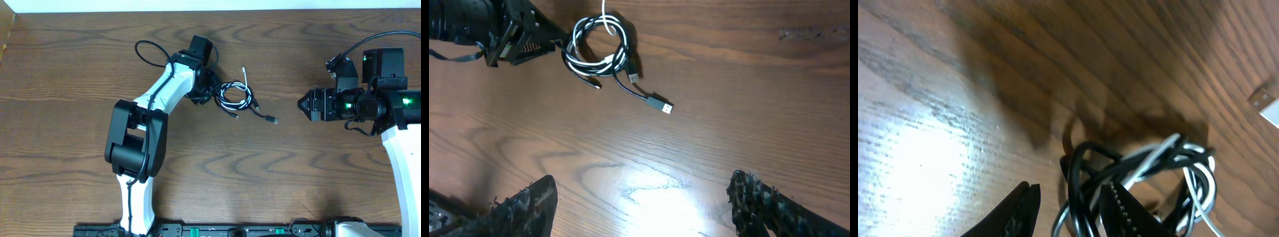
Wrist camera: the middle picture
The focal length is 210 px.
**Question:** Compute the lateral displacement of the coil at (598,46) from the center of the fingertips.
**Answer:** Left 2.7in

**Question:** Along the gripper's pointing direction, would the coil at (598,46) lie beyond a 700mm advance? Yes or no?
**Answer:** No

